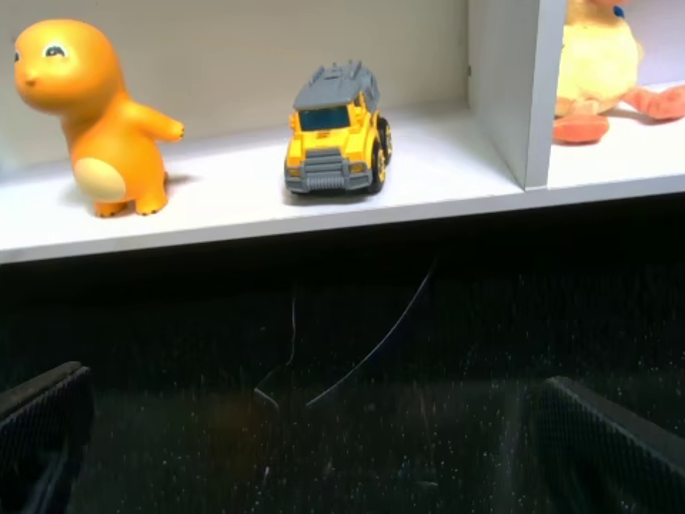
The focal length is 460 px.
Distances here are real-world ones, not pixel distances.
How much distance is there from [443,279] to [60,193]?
35.0 cm

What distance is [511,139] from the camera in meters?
0.30

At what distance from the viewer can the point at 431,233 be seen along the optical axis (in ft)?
1.40

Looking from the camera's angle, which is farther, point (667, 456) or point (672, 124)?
point (672, 124)

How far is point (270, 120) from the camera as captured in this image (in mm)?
467

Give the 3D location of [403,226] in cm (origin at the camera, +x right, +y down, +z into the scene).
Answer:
(5.5, -2.9, 44.2)

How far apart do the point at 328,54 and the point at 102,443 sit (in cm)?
37.0

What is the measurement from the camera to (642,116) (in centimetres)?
35.0

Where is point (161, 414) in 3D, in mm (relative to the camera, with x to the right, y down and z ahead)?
(-118, 104, 291)

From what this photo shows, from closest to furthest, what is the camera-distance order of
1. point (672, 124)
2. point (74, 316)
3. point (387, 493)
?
1. point (387, 493)
2. point (672, 124)
3. point (74, 316)

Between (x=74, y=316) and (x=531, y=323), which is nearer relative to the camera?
(x=531, y=323)

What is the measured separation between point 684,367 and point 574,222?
0.526 ft

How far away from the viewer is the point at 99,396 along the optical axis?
310mm

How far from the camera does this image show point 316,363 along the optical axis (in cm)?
31.4

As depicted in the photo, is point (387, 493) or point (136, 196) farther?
point (136, 196)

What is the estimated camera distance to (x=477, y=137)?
367 mm

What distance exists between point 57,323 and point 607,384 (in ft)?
1.37

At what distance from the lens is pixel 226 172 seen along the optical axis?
15.18 inches

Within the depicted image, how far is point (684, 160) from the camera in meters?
0.29

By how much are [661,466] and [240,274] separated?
0.37 m

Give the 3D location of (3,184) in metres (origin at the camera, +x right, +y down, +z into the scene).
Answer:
(-0.360, -0.077, 0.451)

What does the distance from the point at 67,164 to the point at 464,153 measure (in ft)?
1.33

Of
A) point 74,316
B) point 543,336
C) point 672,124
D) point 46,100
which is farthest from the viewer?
point 74,316
